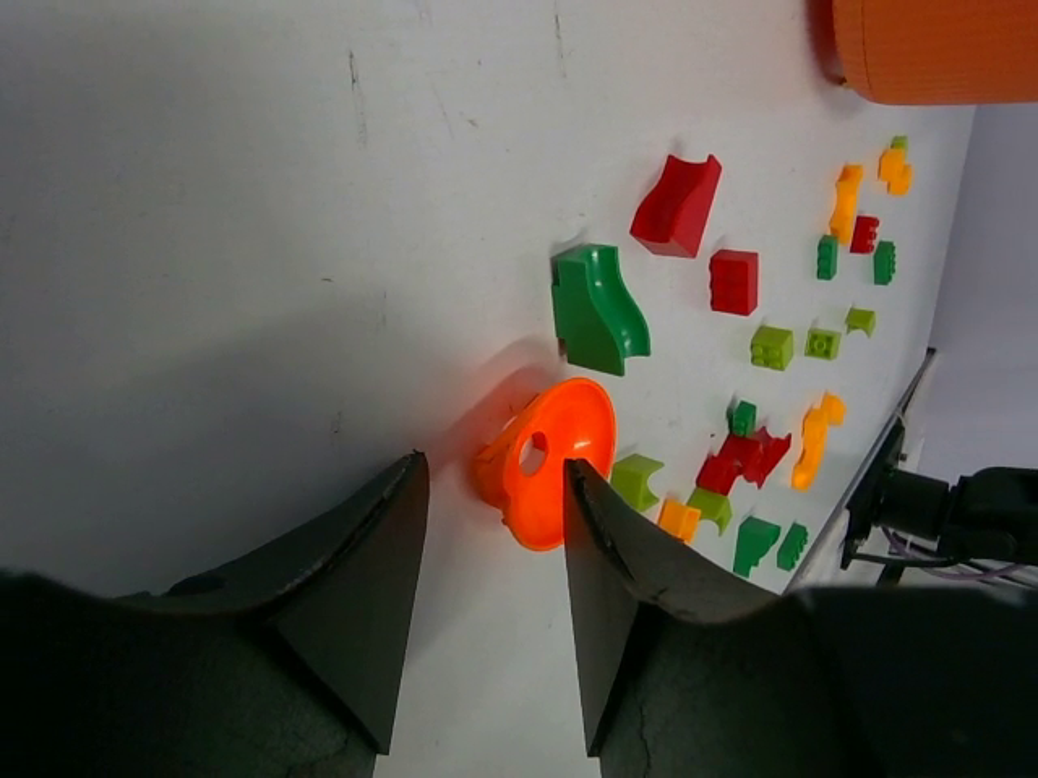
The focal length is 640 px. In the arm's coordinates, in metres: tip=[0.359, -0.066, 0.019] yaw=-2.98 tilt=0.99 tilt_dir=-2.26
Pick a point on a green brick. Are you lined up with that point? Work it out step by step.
Green brick: at (772, 341)
Going straight down, the gripper lands at: (486, 466)
Gap right in the picture ≈ 0.205 m
Gap up in the picture ≈ -0.004 m
Picture right, in the arm's axes = (cos(yaw), sin(yaw)) = (cos(-2.98), sin(-2.98)) = (-0.987, -0.161)
Picture up, in the arm's axes = (-sin(yaw), cos(yaw)) = (0.161, -0.987)
Move = gap right × picture right + gap up × picture up = 0.205 × (-0.987, -0.161) + (-0.004) × (0.161, -0.987) = (-0.203, -0.029) m
New position = tip + move = (0.359, -0.066) + (-0.203, -0.029) = (0.156, -0.095) m
Distance to move = √((-0.203)² + (-0.029)²) = 0.205 m
Lined up (within 0.02 m)? 0.205 ≥ 0.02, so no
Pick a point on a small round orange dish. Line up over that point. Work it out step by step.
Small round orange dish: at (571, 420)
Going straight down, the gripper lands at: (486, 466)
Gap right in the picture ≈ 0.033 m
Gap up in the picture ≈ 0.003 m
Picture right, in the arm's axes = (cos(yaw), sin(yaw)) = (cos(-2.98), sin(-2.98)) = (-0.987, -0.161)
Picture up, in the arm's axes = (-sin(yaw), cos(yaw)) = (0.161, -0.987)
Move = gap right × picture right + gap up × picture up = 0.033 × (-0.987, -0.161) + 0.003 × (0.161, -0.987) = (-0.032, -0.008) m
New position = tip + move = (0.359, -0.066) + (-0.032, -0.008) = (0.327, -0.074) m
Distance to move = √((-0.032)² + (-0.008)²) = 0.033 m
Lined up to begin with (within 0.02 m)? 0.033 ≥ 0.02, so no
